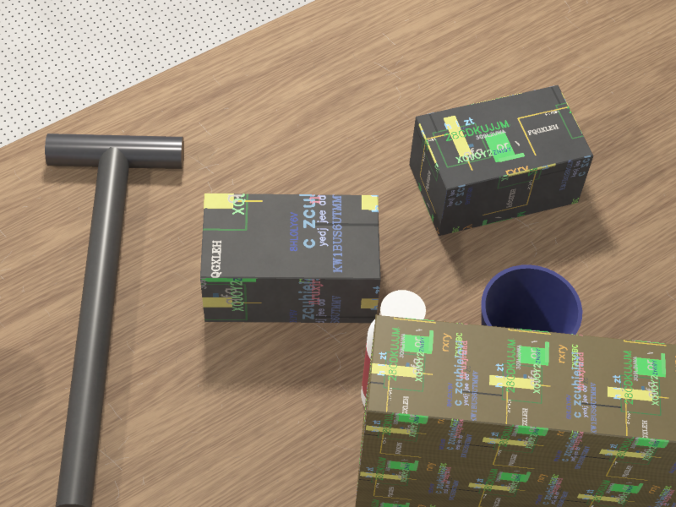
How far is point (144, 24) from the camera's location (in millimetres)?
2232

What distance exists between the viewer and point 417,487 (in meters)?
0.878

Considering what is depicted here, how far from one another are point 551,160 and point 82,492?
0.432 m

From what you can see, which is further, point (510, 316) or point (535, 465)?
point (510, 316)

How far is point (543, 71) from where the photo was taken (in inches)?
45.20

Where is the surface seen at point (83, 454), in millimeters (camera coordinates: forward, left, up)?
(914, 178, -141)

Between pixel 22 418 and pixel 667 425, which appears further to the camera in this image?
pixel 22 418

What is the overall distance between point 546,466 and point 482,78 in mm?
426

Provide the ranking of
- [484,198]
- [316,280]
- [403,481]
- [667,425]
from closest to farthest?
[667,425] → [403,481] → [316,280] → [484,198]

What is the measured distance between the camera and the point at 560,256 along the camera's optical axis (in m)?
1.045

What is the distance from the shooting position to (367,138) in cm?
110.2

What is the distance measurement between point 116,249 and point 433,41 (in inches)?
13.84

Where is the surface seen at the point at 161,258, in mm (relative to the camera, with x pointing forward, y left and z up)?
(1031, 139, -4)

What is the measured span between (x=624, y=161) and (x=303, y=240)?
1.002 feet

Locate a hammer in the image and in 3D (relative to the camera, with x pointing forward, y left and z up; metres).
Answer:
(99, 287), at (0.985, 0.180, -0.026)

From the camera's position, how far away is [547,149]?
3.343 ft

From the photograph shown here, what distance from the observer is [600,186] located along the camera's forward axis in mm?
1083

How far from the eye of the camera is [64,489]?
0.900 meters
